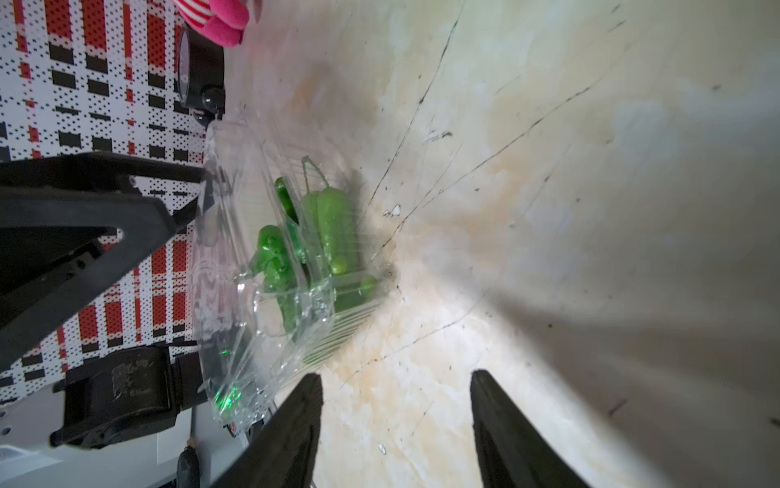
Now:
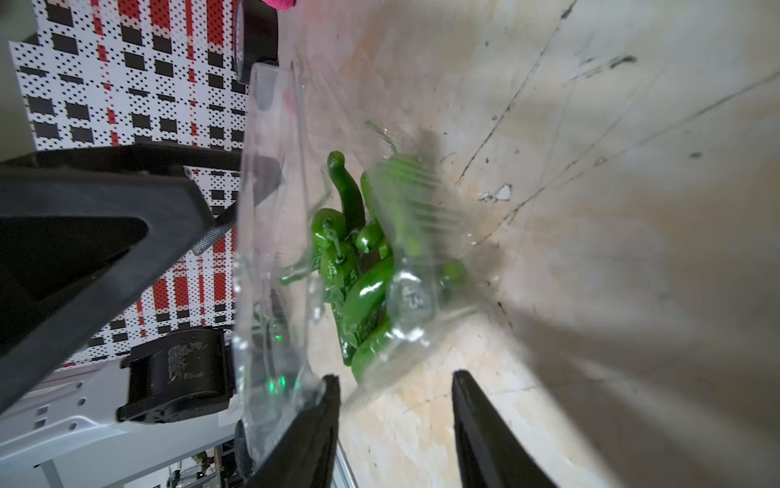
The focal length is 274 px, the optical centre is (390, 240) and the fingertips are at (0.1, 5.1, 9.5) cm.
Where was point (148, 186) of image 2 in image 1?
[124, 203]
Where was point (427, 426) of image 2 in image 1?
[357, 392]
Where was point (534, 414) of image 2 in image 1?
[419, 358]
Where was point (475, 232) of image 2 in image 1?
[381, 238]
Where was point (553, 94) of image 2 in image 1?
[418, 148]
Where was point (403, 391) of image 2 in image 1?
[340, 369]
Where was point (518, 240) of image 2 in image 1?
[405, 241]
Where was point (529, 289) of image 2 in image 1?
[412, 274]
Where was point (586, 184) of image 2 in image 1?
[435, 204]
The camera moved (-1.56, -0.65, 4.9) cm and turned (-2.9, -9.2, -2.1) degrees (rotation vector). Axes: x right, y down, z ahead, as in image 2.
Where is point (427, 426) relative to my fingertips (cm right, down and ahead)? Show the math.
Same point in image 1: (357, 392)
Lens distortion: small
With the camera's turn undone = (357, 392) rotated by (2.9, 9.2, 2.1) degrees = (396, 373)
Disparity in y = 373 - 426 = -53 px
Pixels from centre = 373 - 240 = 133 px
Depth = (focal length · move down - pixels from centre · move ahead) / disparity = (274 · (-0.65) - 133 · 4.9) / (-53) = (-178.1 - 651.7) / (-53) = -829.8 / (-53) = 15.7 cm
Right of the camera ≈ 2.1 cm
Down from the camera ≈ 9.9 cm
Offset = (right, down, depth) - fingertips = (2.1, 9.9, 15.7) - (0.1, 5.1, 9.5) = (2.0, 4.8, 6.2) cm
Is that point where the fingertips would close? no
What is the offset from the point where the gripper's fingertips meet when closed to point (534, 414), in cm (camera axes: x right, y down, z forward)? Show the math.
Same point in image 1: (419, 358)
Lens distortion: small
With the camera's turn undone = (419, 358) rotated by (2.9, 9.2, 2.1) degrees = (459, 347)
Disparity in x = 459 - 534 = -75 px
Pixels from centre = 459 - 390 = 69 px
Depth = (focal length · move right - pixels from centre · move ahead) / disparity = (274 · (-1.56) - 69 · 4.9) / (-75) = (-427.44 - 338.1) / (-75) = -765.54 / (-75) = 10.2 cm
Right of the camera ≈ 5.4 cm
Down from the camera ≈ 6.0 cm
Offset = (right, down, depth) - fingertips = (5.4, 6.0, 10.2) - (0.1, 5.1, 9.5) = (5.3, 0.9, 0.7) cm
Is that point where the fingertips would close? no
